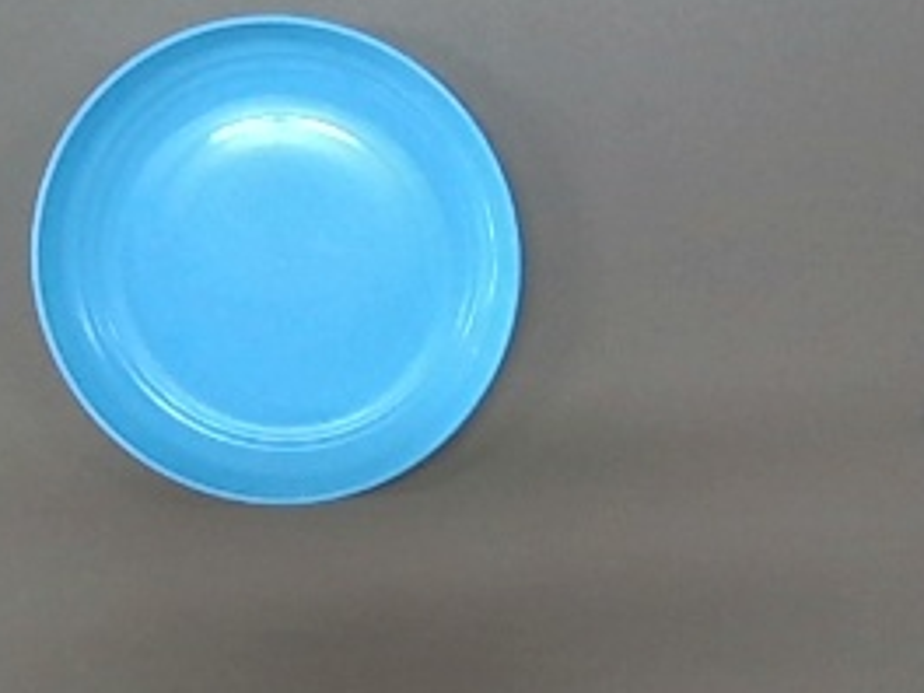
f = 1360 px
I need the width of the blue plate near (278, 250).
Approx. 20 centimetres.
